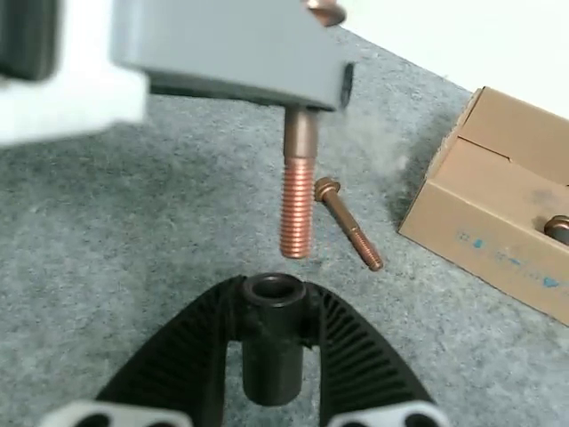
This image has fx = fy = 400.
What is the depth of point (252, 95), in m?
0.08
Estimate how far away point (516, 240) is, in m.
0.23
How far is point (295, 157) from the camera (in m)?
0.11
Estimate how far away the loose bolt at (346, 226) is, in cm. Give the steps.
Actual size ~ 7.2 cm
Edge pixels: (320, 178), (370, 268)
Apparent size = sqrt((370 - 320)**2 + (268 - 178)**2) = 103 px
Distance from the camera = focal length * actual size / apparent size = 400 * 7.2 / 103 = 28.0 cm
